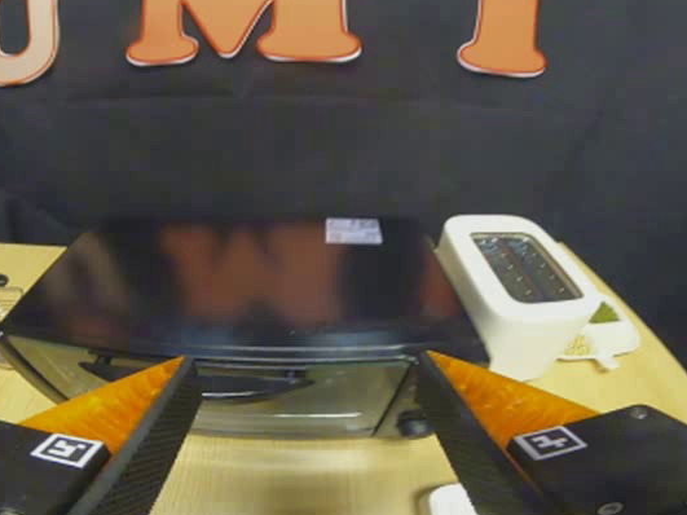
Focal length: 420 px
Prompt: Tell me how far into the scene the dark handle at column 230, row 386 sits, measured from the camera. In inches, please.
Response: 9.9 inches, roughly.

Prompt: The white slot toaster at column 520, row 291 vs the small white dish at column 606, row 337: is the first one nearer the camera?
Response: yes

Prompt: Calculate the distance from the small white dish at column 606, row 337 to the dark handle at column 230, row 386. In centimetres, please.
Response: That's roughly 48.8 centimetres.

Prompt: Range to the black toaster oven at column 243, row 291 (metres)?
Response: Estimated at 0.297 metres.

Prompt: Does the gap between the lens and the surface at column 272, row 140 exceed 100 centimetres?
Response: no

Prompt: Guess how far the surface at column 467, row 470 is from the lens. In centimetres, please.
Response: 10.1 centimetres or so.

